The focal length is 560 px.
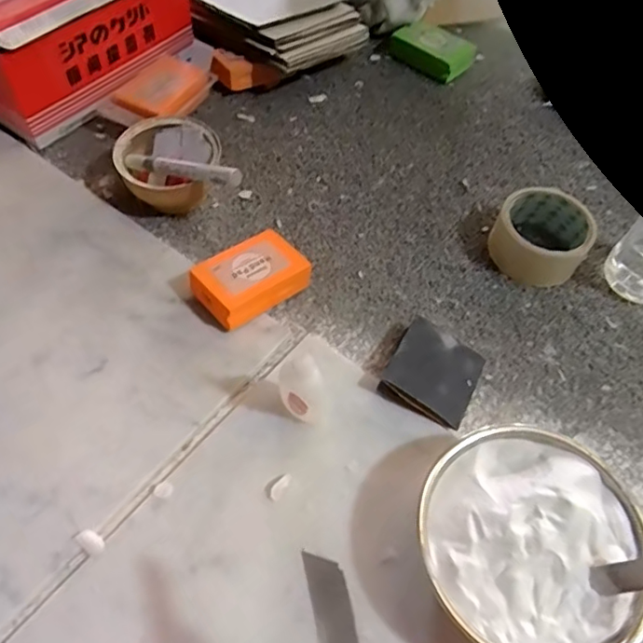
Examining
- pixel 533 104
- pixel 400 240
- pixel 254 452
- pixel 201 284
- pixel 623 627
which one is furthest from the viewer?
pixel 533 104

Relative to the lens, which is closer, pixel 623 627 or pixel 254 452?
pixel 623 627

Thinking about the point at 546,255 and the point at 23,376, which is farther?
the point at 546,255

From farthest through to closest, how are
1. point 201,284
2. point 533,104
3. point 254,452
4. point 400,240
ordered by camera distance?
point 533,104 → point 400,240 → point 201,284 → point 254,452

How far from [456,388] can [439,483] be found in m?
0.102

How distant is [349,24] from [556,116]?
0.279 m

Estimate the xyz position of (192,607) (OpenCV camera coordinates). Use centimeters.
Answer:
(-8.5, 18.8, 36.9)

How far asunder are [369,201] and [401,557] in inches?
14.04

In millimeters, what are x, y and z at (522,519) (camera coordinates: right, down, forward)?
(128, 126, 357)

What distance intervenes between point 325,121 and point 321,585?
540mm

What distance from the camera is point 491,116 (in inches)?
27.16

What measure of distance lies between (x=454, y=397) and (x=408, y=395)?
0.043m

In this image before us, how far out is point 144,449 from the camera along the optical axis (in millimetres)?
424

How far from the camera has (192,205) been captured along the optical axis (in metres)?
0.558

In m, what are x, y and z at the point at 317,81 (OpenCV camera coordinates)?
(-0.005, -0.301, 0.704)

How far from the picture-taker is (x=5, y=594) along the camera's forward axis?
369mm

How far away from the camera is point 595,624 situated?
34.1 cm

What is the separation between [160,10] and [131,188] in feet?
0.823

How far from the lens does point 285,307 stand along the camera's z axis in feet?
1.690

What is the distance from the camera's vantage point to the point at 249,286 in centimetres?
47.9

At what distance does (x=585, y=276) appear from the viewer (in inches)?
22.04

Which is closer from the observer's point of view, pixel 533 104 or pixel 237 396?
pixel 237 396

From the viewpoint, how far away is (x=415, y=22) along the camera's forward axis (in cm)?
73.7
